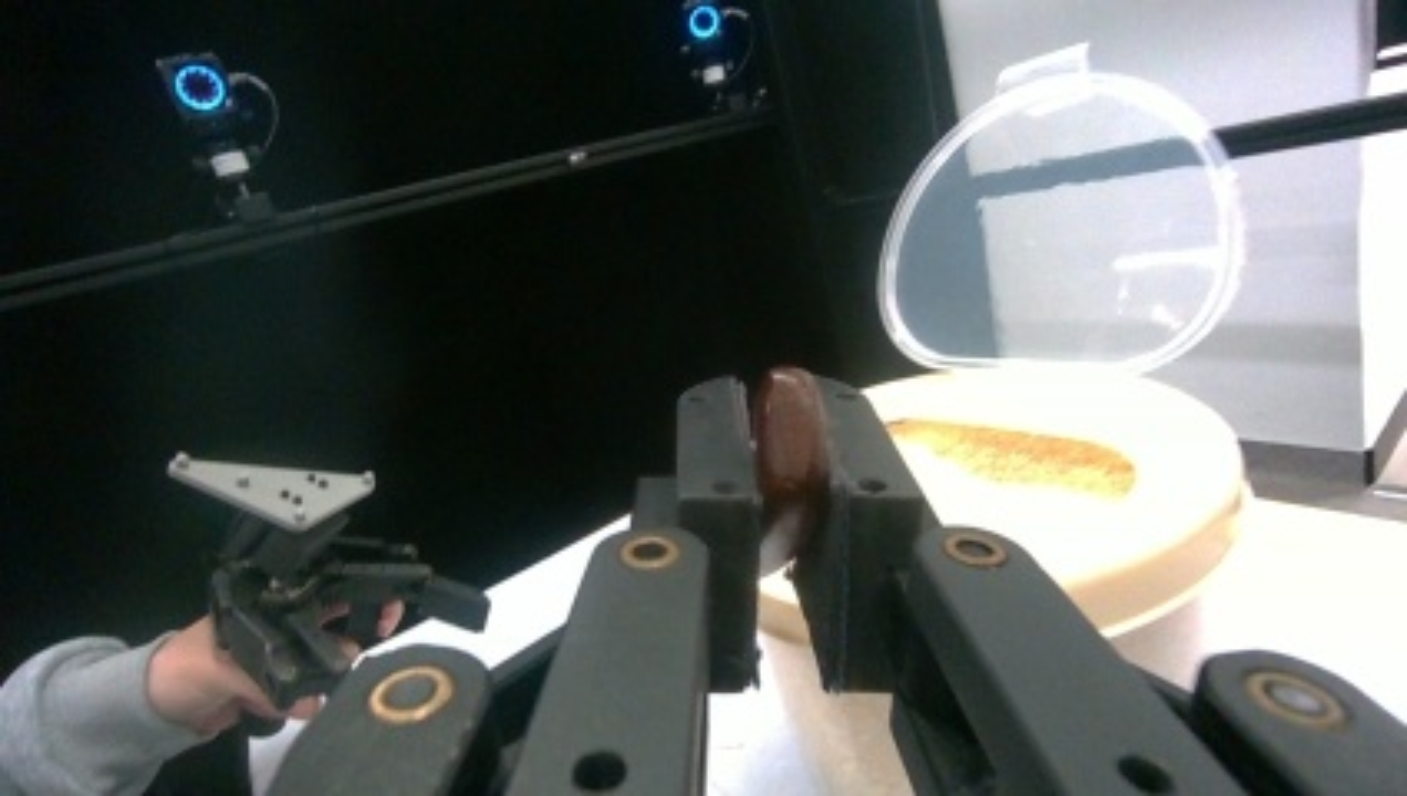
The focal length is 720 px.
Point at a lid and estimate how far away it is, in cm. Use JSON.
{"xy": [1063, 257], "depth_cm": 31.0}
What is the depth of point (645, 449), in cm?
141.9
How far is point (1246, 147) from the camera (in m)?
0.94
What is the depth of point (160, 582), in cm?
99.3
